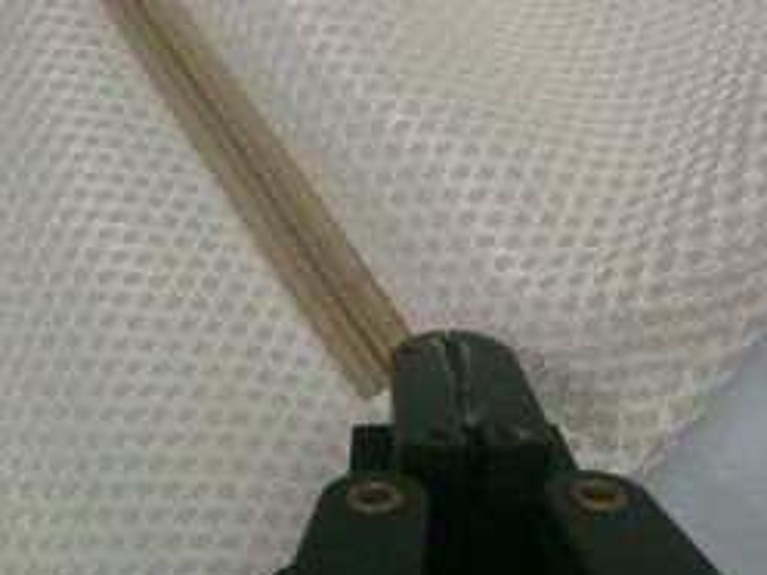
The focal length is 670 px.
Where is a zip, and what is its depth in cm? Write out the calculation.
Position in the image: (264, 199)
Edge pixels: (232, 202), (291, 162)
Span in pixels = √((291 - 232)² + (202 - 162)²) = 71 px
Actual span ≈ 1.4 cm
Distance from the camera = focal length · actual span / span in pixels = 670 · 1.4 / 71 = 13.2 cm
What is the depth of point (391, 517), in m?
0.068
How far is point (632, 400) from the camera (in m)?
0.097
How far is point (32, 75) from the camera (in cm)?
14.8
